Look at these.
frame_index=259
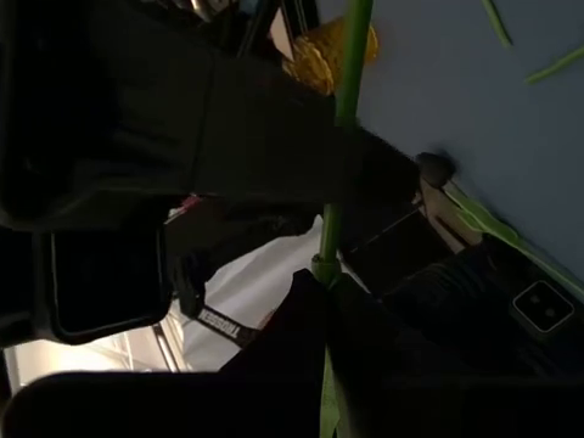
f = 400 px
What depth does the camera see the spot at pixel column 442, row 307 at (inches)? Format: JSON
{"result_in": 20.6}
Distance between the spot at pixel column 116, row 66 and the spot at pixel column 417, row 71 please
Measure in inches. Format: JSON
{"result_in": 15.3}
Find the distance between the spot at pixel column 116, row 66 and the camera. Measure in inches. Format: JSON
{"result_in": 3.3}
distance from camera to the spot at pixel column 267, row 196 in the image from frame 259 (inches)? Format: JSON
{"result_in": 3.2}
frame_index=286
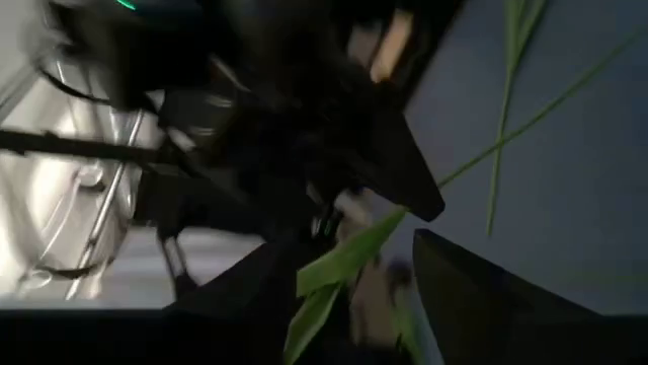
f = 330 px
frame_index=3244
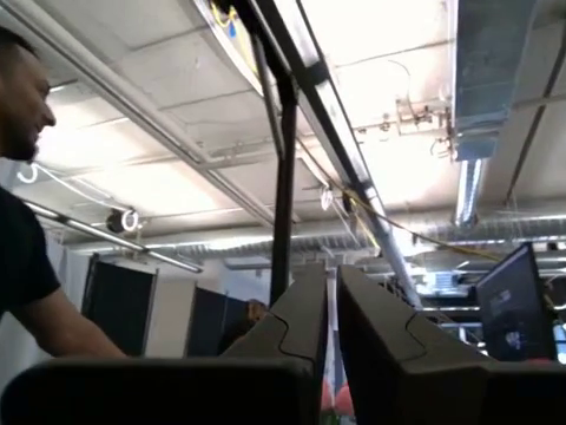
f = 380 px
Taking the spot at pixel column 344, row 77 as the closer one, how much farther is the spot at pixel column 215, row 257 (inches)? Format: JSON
{"result_in": 105.6}
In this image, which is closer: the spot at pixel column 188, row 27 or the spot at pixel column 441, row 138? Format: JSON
{"result": "spot at pixel column 188, row 27"}
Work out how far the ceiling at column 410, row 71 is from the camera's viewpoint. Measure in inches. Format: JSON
{"result_in": 107.6}
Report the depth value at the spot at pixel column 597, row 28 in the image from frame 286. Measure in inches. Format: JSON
{"result_in": 11.6}
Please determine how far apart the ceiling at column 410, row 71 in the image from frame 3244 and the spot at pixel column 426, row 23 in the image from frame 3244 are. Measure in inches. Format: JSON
{"result_in": 15.7}
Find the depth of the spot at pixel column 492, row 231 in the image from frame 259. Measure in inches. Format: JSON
{"result_in": 17.4}
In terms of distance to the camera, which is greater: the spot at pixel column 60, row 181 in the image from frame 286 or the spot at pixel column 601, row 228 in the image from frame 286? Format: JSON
{"result": "spot at pixel column 60, row 181 in the image from frame 286"}
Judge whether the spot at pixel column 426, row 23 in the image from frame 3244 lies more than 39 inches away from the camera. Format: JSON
{"result": true}
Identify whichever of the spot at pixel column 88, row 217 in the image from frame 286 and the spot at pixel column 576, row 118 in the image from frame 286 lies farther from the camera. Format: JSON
{"result": "spot at pixel column 88, row 217 in the image from frame 286"}
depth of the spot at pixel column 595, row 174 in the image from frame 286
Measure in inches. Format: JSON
{"result_in": 11.2}
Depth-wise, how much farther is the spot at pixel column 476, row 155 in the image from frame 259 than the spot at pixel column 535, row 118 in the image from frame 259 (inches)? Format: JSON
{"result_in": 3.8}
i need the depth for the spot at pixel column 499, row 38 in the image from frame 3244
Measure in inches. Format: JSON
{"result_in": 79.6}
